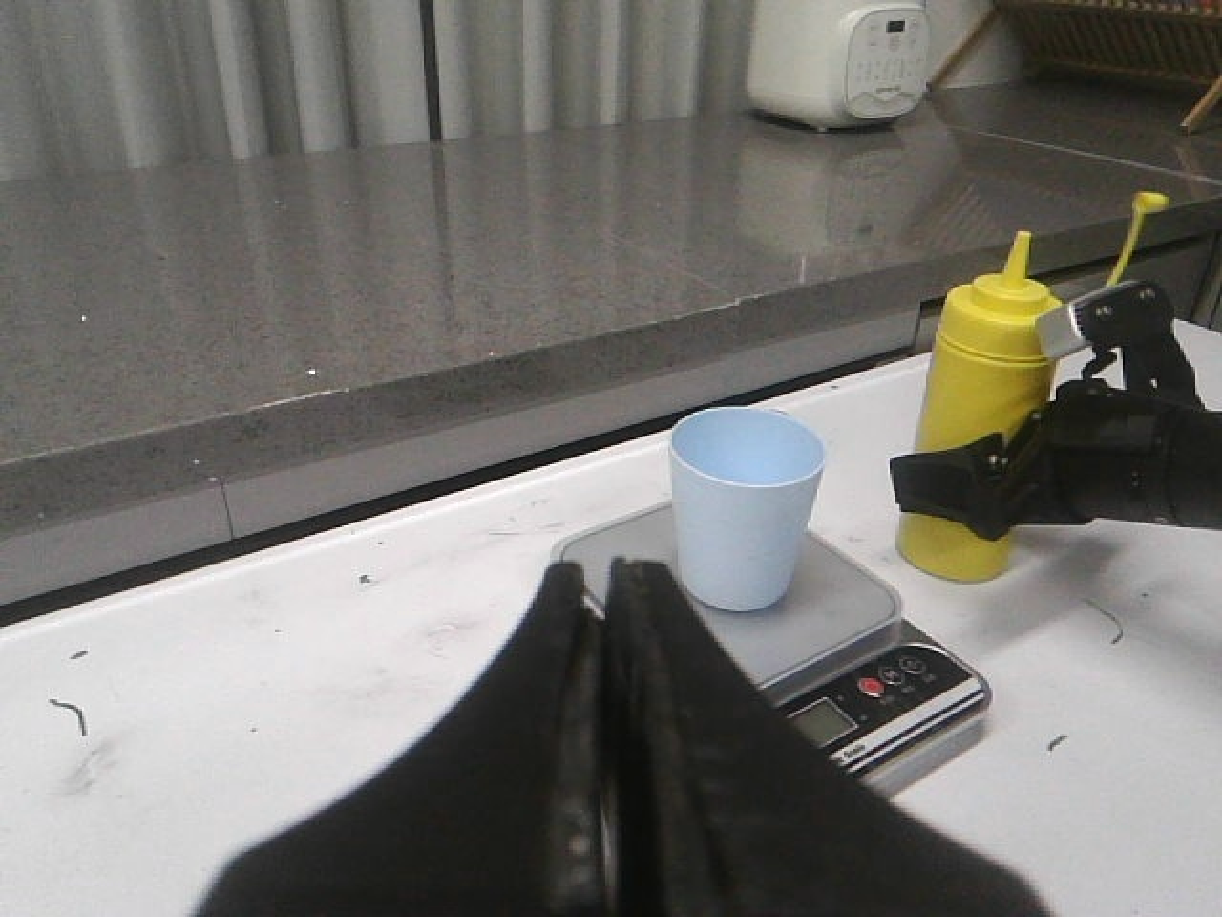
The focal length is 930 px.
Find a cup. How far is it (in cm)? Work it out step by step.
Location: (745, 463)
Edges: (747, 407), (747, 610)
Apparent size = 610 - 407 = 203 px
Actual size: about 10.2 cm
Distance from the camera = focal length * actual size / apparent size = 930 * 10.2 / 203 = 46.7 cm
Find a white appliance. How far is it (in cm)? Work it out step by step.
Location: (833, 62)
Edges: (749, 63), (925, 63)
Apparent size = 925 - 749 = 176 px
Actual size: about 23.1 cm
Distance from the camera = focal length * actual size / apparent size = 930 * 23.1 / 176 = 122.1 cm
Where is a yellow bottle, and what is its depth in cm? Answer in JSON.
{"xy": [990, 373], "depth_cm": 49.7}
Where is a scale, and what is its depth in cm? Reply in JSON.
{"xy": [871, 688], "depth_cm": 44.9}
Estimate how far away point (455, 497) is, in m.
0.633
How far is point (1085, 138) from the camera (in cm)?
125.2
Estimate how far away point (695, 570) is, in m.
0.466
